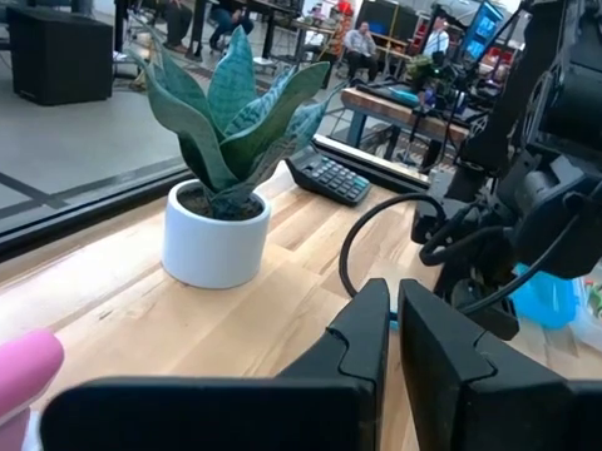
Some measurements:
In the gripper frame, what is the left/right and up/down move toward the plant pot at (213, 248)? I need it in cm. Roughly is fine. 15 centimeters left; 9 centimeters down
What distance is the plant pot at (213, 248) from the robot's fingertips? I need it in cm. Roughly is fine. 30 centimeters
